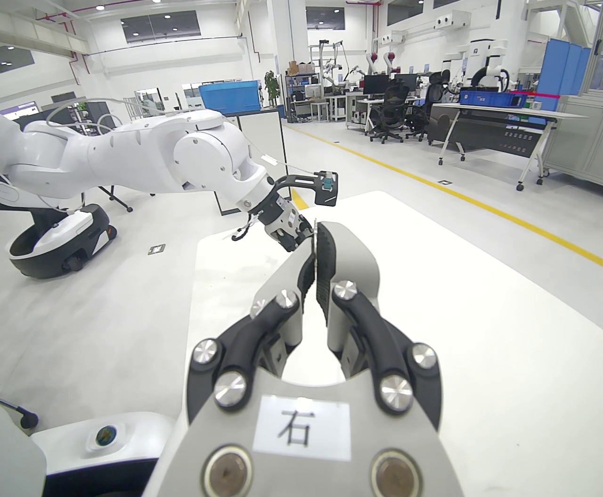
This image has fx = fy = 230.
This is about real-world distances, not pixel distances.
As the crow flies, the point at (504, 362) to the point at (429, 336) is 9 cm.
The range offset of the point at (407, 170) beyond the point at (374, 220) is 221 cm.
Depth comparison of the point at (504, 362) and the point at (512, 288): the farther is the point at (512, 288).
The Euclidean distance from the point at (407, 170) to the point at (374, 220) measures 262 cm.
